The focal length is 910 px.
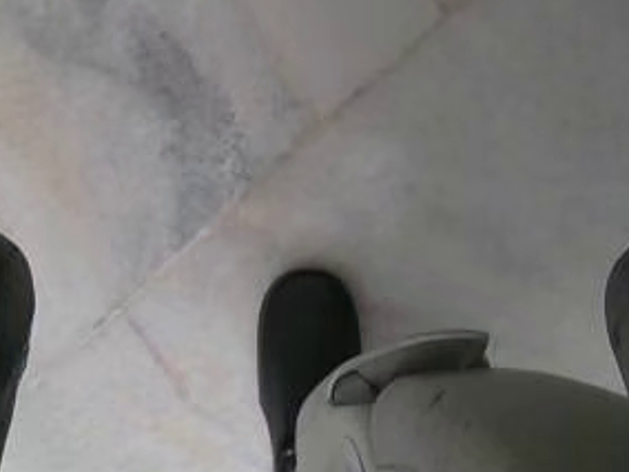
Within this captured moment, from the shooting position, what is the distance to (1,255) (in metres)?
0.10

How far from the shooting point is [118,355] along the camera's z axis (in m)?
0.61

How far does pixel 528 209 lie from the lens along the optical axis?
615 mm

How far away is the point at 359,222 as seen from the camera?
0.61 m

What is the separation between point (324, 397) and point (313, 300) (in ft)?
0.80

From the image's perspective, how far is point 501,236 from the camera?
61.5 centimetres

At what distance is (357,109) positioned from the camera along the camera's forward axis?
60.2 cm

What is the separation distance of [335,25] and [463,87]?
9.4 cm

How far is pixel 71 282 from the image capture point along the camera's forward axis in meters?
0.60

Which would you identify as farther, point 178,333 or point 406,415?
point 178,333

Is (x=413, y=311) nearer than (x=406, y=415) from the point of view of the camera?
No

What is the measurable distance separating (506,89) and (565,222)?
9.7 centimetres

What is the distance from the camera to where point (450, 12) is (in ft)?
1.97

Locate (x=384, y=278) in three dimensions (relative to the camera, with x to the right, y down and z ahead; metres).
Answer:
(0.046, 0.028, 0.612)

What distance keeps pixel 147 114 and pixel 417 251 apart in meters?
0.20

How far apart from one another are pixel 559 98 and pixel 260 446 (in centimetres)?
30.5

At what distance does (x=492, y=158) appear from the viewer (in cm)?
61.0

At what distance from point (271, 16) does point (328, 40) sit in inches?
1.60

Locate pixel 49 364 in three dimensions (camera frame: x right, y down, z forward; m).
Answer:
(-0.178, 0.086, 0.605)

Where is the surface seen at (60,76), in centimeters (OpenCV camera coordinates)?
(-16.6, -10.5, 58.9)
